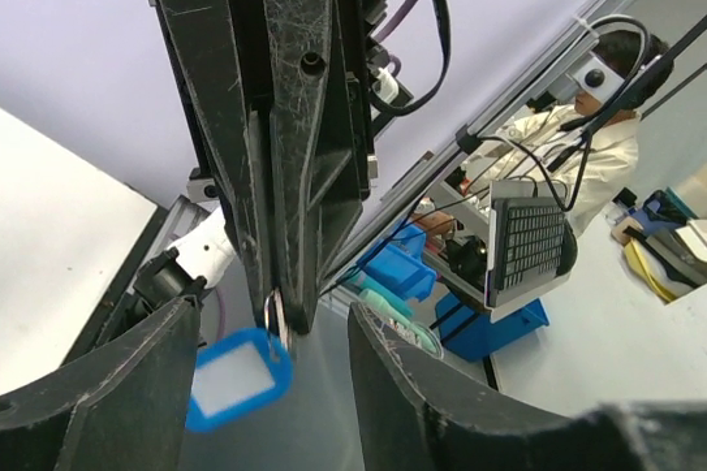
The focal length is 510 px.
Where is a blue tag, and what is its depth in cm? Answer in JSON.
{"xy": [245, 371], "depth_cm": 13.9}
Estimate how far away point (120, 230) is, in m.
0.778
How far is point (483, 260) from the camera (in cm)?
149.0
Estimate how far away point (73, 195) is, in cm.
76.7
